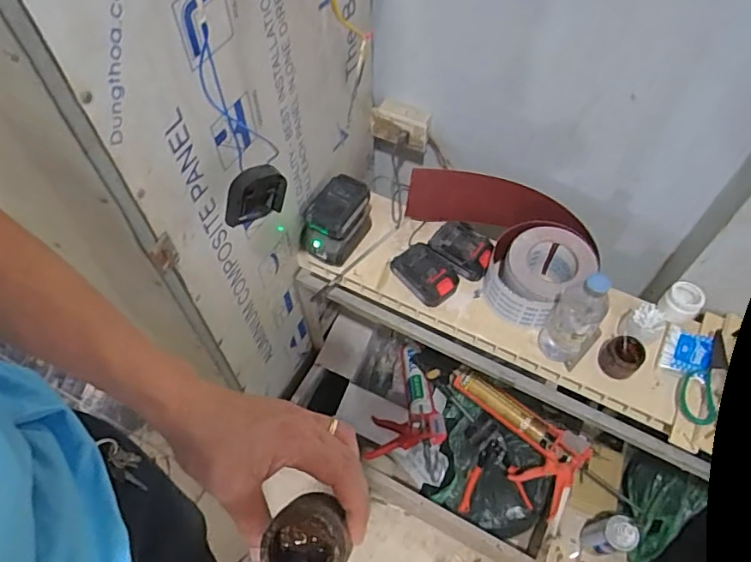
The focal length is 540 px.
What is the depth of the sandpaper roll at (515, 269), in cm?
97.9
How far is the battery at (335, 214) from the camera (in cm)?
99.0
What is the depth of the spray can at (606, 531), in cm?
114.1
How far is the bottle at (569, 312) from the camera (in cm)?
82.5
